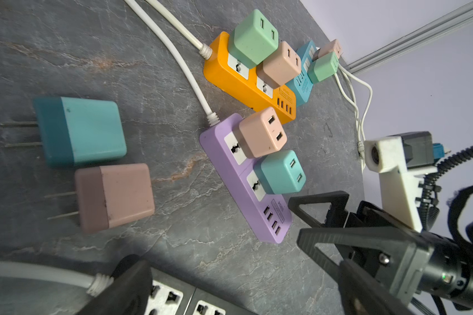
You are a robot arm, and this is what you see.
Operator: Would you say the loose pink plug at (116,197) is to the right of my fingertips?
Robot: no
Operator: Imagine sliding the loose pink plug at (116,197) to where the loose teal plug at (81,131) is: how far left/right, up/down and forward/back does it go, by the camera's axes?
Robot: left by 1.8 cm, up by 4.3 cm and back by 0.8 cm
